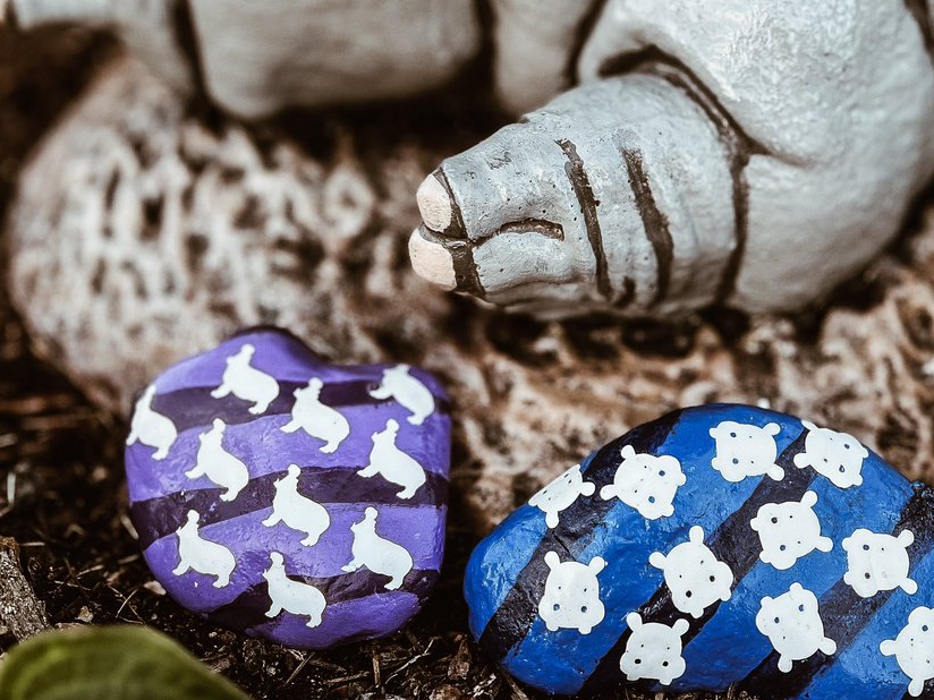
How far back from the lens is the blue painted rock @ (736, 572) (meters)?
0.351 metres.
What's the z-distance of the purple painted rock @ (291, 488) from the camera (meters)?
0.359 metres.
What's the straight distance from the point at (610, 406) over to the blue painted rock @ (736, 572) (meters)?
0.066 metres.
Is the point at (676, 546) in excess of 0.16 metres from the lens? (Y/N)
Y.
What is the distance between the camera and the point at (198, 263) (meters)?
0.429 metres.
